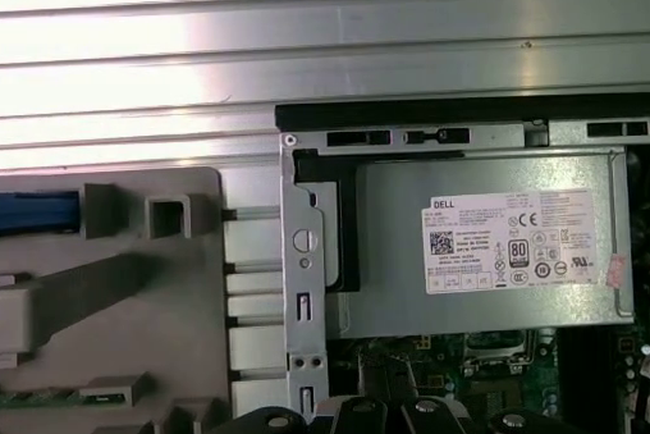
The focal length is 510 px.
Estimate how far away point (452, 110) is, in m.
0.214
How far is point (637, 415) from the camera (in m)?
0.340
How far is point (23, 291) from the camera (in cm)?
23.2
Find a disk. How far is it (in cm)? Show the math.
Location: (9, 217)
Opposite edges: (12, 192), (12, 234)
Size in the image = 234 - 192 = 42 px
Real size ≈ 2.3 cm
Depth = focal length * real size / size in the image = 510 * 2.3 / 42 = 27.9 cm
